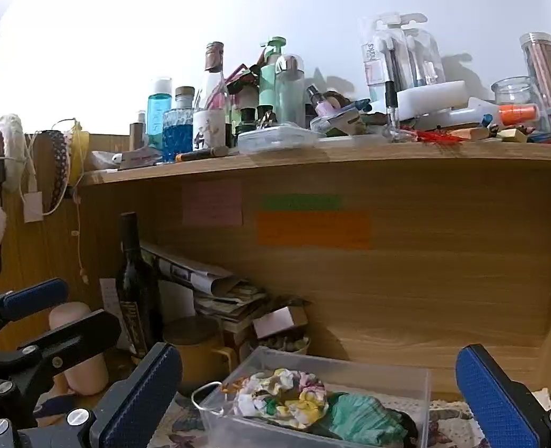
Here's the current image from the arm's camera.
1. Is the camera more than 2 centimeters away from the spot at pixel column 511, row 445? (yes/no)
yes
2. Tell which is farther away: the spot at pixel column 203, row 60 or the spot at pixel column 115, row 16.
spot at pixel column 115, row 16
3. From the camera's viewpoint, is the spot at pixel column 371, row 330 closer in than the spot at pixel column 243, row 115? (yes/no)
no
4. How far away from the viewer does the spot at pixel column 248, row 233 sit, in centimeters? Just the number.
60.7
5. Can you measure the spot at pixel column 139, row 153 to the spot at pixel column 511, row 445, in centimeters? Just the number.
52.3
